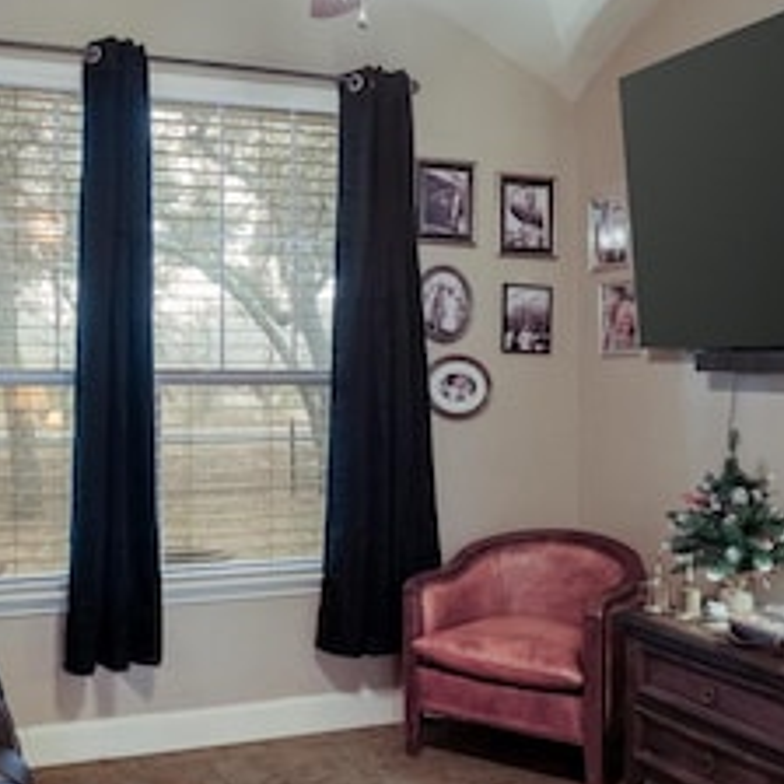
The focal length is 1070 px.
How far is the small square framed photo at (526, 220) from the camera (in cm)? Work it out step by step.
Edges: (526, 174), (526, 256)
True span ~ 32.2 cm
Span in the image = 256 - 174 = 82 px
Distance = focal length * true span / span in the image = 1070 * 32.2 / 82 = 420.2 cm
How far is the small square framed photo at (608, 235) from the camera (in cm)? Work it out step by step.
Edges: (607, 198), (610, 271)
True span ~ 27.6 cm
Span in the image = sqrt((610 - 607)**2 + (271 - 198)**2) = 73 px
Distance = focal length * true span / span in the image = 1070 * 27.6 / 73 = 404.5 cm
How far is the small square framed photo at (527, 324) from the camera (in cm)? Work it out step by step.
Edges: (526, 283), (527, 355)
True span ~ 28.5 cm
Span in the image = sqrt((527 - 526)**2 + (355 - 283)**2) = 72 px
Distance = focal length * true span / span in the image = 1070 * 28.5 / 72 = 423.5 cm
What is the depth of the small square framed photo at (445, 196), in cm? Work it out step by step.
Edges: (445, 159), (445, 243)
True span ~ 32.0 cm
Span in the image = 243 - 159 = 84 px
Distance = focal length * true span / span in the image = 1070 * 32.0 / 84 = 407.6 cm
